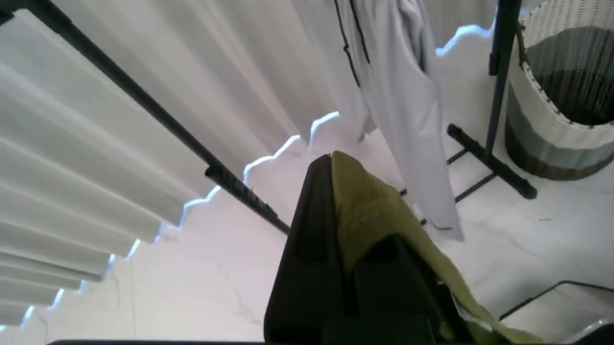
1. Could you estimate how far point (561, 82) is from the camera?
1.118 metres.
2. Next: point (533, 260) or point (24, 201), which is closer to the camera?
Point (533, 260).
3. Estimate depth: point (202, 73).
1.176 metres.
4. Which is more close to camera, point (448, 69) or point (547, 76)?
Point (547, 76).
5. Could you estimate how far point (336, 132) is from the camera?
1.569 metres.
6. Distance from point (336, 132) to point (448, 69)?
0.617 metres.
